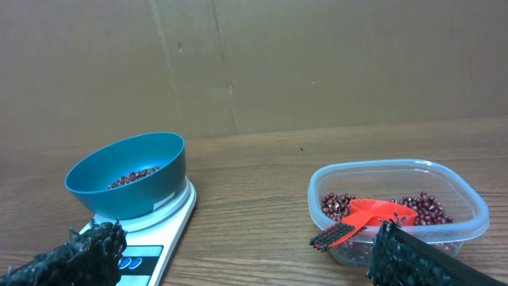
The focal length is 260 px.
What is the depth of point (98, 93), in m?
0.68
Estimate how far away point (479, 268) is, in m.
0.25
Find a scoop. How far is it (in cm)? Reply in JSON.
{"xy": [371, 210], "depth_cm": 26.7}
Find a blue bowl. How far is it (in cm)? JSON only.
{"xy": [148, 150], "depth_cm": 45.4}
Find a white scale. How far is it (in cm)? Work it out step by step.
Location: (155, 229)
Edge pixels: (126, 220), (177, 243)
Apparent size = √((177 − 126)² + (243 − 220)²) = 56 px
True size ≈ 7.6 cm
Depth = focal length × true size / apparent size = 260 × 7.6 / 56 = 35.3 cm
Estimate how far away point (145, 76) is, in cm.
63.6
